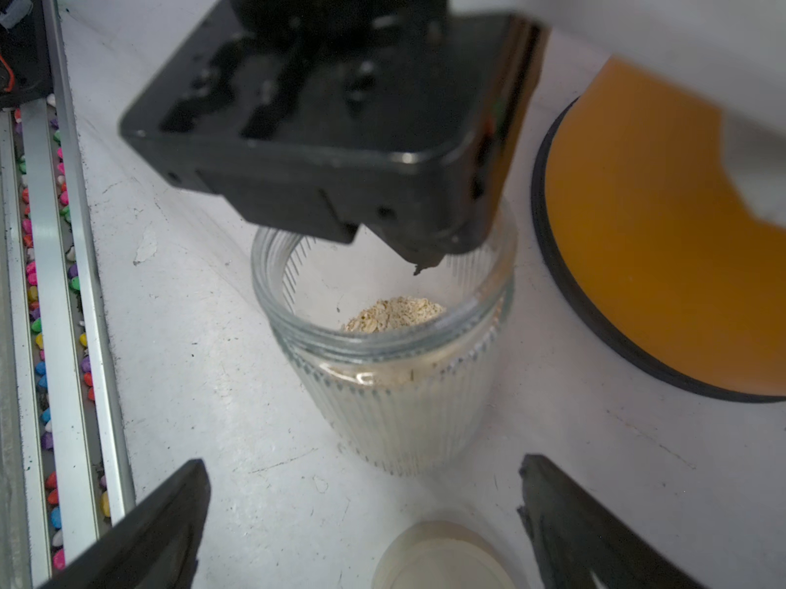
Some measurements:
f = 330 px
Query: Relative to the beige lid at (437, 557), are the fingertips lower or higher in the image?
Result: higher
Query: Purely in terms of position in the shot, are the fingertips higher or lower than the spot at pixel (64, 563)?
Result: higher
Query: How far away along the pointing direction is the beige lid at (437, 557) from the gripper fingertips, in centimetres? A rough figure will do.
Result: 3 cm
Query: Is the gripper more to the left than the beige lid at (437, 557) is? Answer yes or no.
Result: yes
